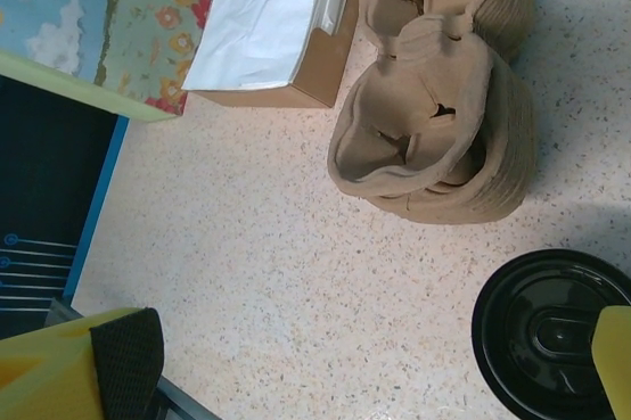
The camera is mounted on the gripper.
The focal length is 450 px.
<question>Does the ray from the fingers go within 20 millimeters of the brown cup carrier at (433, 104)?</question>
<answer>No.</answer>
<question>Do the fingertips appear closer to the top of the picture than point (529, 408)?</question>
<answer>Yes.</answer>
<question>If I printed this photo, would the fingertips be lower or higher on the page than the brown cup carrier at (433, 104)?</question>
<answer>Lower.</answer>
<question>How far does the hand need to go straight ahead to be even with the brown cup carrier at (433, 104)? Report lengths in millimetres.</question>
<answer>210</answer>
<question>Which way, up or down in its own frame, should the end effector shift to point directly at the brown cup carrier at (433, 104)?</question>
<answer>down</answer>
